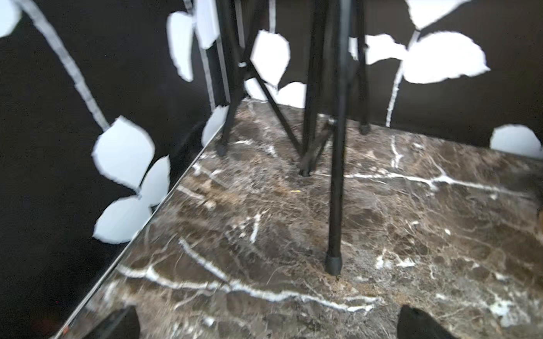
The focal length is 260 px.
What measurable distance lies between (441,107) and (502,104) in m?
0.079

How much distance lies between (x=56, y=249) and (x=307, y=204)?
0.287 meters

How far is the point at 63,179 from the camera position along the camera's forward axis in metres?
0.267

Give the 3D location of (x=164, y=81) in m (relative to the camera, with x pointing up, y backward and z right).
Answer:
(0.115, -0.365, -0.149)

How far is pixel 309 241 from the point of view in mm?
313

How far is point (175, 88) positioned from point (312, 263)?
29.8cm

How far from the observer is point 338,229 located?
259mm

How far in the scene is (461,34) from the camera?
1.183 feet

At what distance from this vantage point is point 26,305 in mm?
257

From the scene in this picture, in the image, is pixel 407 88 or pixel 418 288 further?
pixel 407 88

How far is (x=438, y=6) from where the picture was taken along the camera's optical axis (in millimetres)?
351

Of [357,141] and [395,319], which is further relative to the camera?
[357,141]

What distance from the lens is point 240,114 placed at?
0.486 metres

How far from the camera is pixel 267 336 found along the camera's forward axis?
0.247 meters

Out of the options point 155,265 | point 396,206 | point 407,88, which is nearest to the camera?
point 155,265

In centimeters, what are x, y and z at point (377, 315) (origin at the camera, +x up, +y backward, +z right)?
(-13.6, -25.7, 10.5)

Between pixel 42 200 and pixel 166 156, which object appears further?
pixel 166 156

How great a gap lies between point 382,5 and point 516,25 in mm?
167

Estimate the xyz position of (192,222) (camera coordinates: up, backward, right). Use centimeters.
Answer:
(-6.4, -33.3, -10.1)

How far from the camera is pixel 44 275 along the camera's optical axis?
0.874 ft

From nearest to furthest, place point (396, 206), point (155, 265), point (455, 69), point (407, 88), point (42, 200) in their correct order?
1. point (42, 200)
2. point (155, 265)
3. point (396, 206)
4. point (455, 69)
5. point (407, 88)

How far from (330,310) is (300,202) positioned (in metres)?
0.131

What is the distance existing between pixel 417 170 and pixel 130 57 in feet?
1.332
